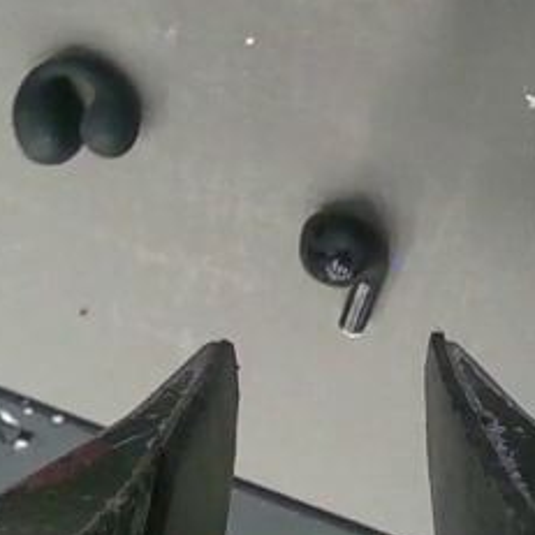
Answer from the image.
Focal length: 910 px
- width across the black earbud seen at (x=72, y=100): 1.0 inches
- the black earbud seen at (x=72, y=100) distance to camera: 7.5 inches
